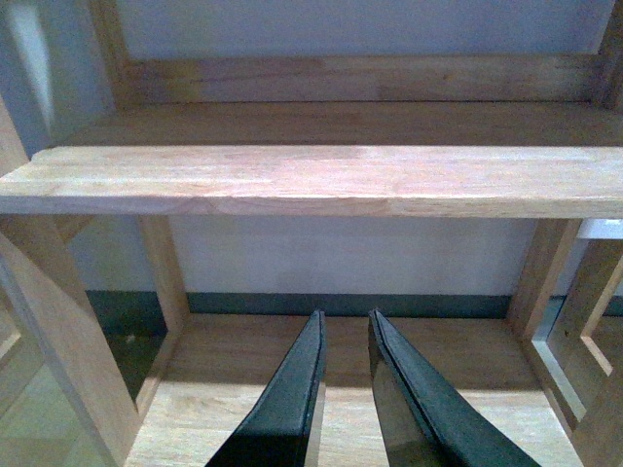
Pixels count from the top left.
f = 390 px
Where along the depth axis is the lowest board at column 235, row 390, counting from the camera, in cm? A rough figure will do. 63
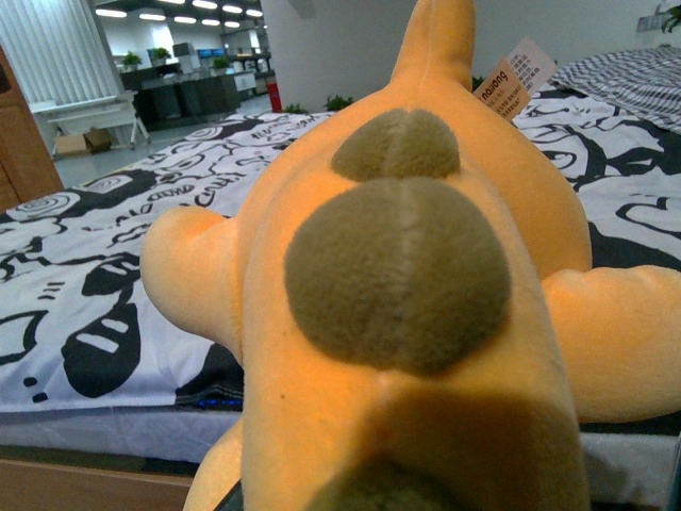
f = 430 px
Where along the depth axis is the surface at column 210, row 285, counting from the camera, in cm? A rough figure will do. 13
